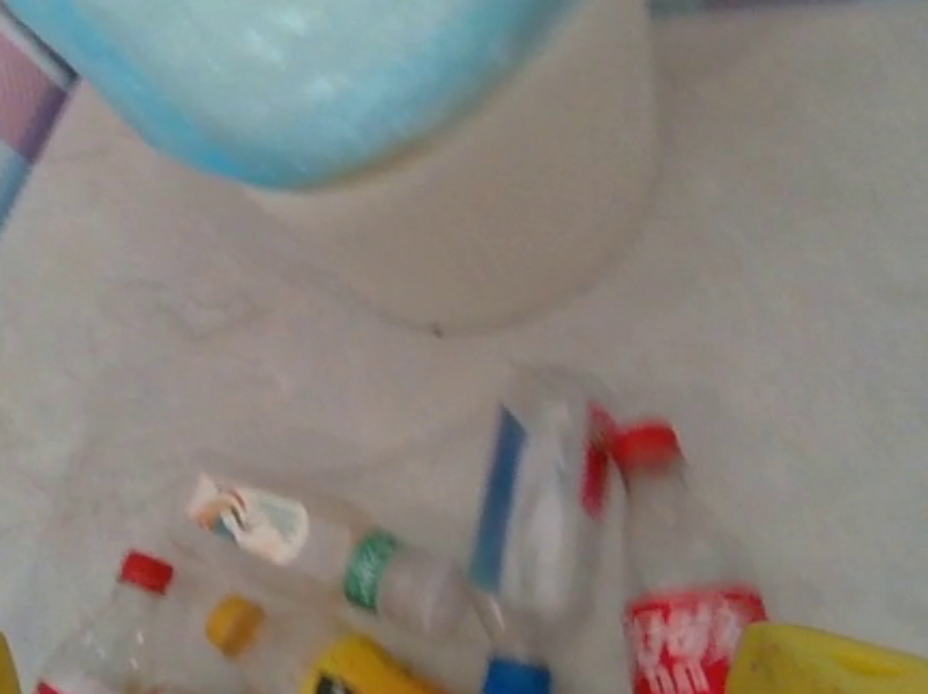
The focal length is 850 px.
Operator: Someone behind the camera is looking at the red-label cola bottle located at 693,607. Which way should they turn their head to see the white label located at 268,523, right or left?
Robot: Left.
Operator: If the camera pans left, does the red-label cola bottle located at 693,607 leave the frame later or earlier than whatever is at the centre right now?
Robot: Earlier.
Operator: Which sideways error, right or left from the camera's view, does the gripper have when the white label located at 268,523 is the reference?
Robot: Right.
